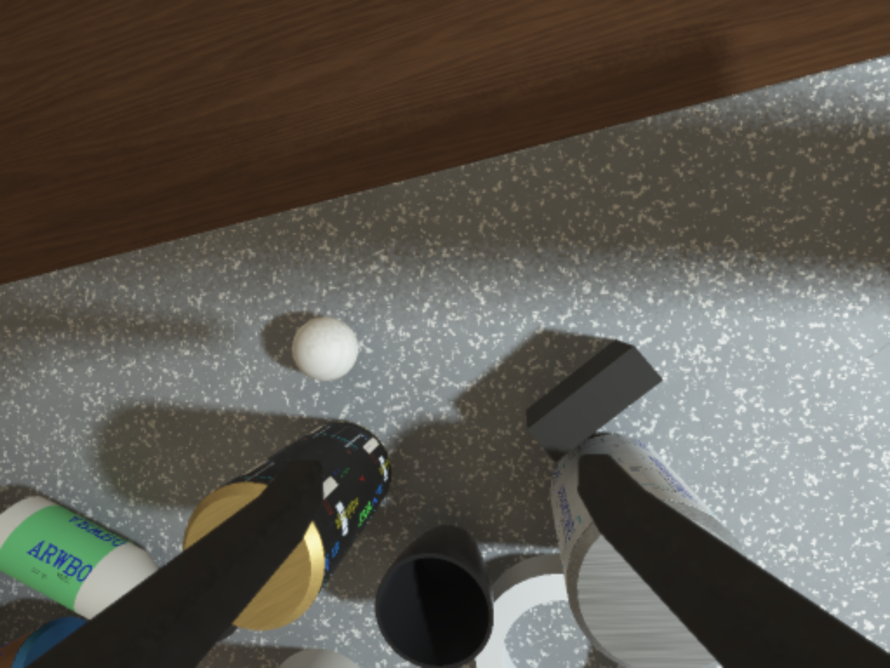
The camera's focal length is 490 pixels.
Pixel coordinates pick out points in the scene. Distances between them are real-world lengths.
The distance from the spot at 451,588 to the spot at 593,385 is 16.7 cm.
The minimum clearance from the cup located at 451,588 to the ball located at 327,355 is 10.7 cm.
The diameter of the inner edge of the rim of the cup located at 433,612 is 5.9 cm.
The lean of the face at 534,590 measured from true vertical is 90°.
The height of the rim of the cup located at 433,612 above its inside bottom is 6.0 cm.
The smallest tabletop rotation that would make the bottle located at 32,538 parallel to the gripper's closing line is 24°.
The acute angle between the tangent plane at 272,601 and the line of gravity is 90°.
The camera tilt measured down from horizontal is 81°.
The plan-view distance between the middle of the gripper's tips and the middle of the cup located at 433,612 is 12.2 cm.
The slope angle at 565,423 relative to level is 0°.
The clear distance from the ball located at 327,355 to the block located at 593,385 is 11.0 cm.
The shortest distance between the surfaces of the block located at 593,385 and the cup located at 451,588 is 7.0 cm.
